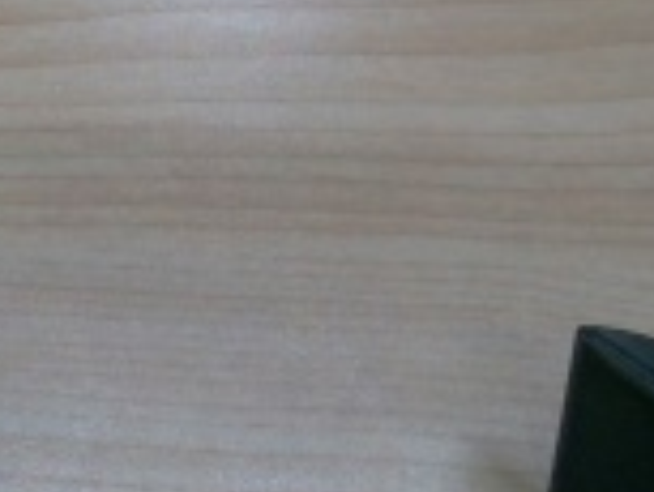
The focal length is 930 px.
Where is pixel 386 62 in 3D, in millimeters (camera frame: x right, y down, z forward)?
(8, -26, 142)

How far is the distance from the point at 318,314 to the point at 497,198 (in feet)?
0.102

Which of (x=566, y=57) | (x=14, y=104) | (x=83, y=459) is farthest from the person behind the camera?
(x=566, y=57)

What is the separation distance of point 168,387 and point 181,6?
0.063m

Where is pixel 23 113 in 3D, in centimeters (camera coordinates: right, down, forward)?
(-4.2, -1.9, 12.6)

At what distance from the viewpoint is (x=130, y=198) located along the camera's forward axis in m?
0.121

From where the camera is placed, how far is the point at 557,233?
0.130 metres

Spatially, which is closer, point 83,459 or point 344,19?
point 83,459

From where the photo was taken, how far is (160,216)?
4.75 inches

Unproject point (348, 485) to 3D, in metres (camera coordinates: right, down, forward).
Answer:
(0.002, 0.027, 0.105)

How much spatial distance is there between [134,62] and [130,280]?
0.122 feet

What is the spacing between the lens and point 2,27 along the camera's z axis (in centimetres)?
13.4

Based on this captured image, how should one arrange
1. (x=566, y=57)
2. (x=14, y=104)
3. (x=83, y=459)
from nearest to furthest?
1. (x=83, y=459)
2. (x=14, y=104)
3. (x=566, y=57)

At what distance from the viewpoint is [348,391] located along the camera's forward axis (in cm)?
11.2

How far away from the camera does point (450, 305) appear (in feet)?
0.396

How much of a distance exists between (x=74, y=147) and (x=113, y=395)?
3.8 cm

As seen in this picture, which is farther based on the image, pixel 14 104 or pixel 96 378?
pixel 14 104

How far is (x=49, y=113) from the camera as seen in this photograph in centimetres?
12.7

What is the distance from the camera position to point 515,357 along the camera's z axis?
0.118 meters

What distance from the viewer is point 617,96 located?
146 millimetres

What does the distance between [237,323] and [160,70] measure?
42 millimetres

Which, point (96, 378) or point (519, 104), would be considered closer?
point (96, 378)
